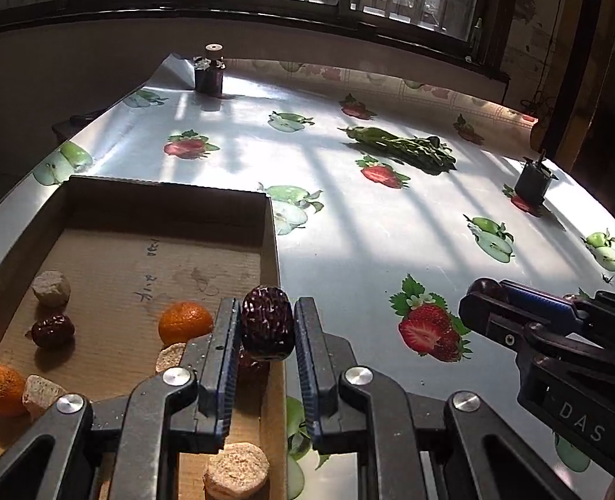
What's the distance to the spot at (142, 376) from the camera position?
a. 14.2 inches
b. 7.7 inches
b

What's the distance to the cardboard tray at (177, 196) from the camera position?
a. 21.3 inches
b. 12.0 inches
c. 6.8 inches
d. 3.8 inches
b

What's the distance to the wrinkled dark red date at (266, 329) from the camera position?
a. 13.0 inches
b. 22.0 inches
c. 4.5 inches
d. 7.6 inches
c

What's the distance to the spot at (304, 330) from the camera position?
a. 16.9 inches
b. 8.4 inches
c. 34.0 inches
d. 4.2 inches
d

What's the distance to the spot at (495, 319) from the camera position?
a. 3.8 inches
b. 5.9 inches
b

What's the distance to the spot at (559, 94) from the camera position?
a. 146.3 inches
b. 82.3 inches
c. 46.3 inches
c

